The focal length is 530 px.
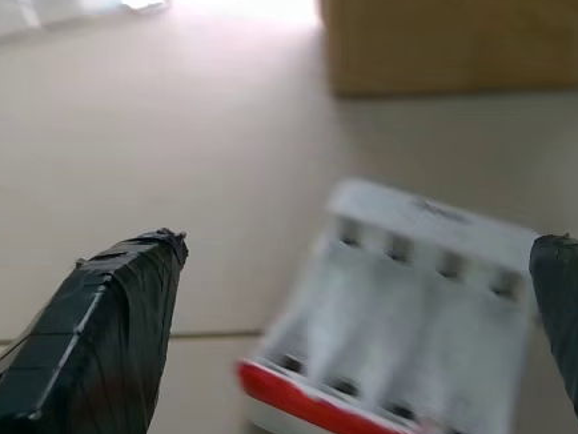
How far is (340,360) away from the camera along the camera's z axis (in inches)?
5.26

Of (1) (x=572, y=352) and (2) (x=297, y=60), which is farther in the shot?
(2) (x=297, y=60)

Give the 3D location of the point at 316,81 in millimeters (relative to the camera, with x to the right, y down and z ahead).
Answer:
(13, -66, 256)

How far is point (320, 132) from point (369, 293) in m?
0.10

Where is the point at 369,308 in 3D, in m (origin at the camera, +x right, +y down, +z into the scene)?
(0.022, 0.025, 0.147)

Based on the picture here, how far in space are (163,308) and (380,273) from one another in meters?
0.08

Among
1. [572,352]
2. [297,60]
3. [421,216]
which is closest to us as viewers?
[572,352]

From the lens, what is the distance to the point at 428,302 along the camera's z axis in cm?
14.8

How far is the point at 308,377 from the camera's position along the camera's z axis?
5.06 inches

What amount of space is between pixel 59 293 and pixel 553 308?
79 mm

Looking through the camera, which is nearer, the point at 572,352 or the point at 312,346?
the point at 572,352

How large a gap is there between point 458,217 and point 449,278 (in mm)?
28

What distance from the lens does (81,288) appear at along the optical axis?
0.228 ft

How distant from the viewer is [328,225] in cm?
17.5

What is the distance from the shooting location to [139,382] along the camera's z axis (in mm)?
76

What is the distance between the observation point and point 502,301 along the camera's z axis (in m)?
0.15

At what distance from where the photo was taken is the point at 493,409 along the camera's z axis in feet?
0.40

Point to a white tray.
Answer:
[396,338]
